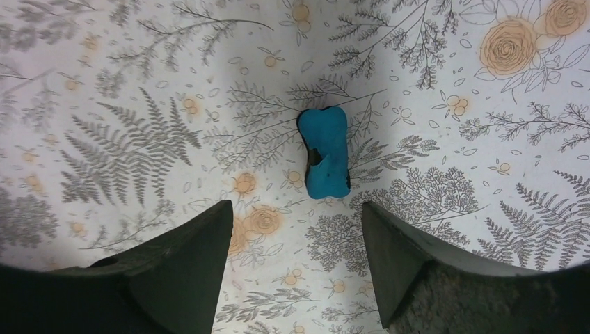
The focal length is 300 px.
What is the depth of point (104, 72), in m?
0.25
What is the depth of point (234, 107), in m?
0.25
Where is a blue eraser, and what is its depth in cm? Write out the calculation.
Position in the image: (322, 125)
Edge pixels: (321, 109), (328, 195)
Apparent span = √((328 − 321)² + (195 − 109)²) = 86 px
Real span ≈ 6.9 cm
Distance = focal length × real span ÷ apparent span = 300 × 6.9 ÷ 86 = 24.1 cm
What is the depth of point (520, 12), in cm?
21.4
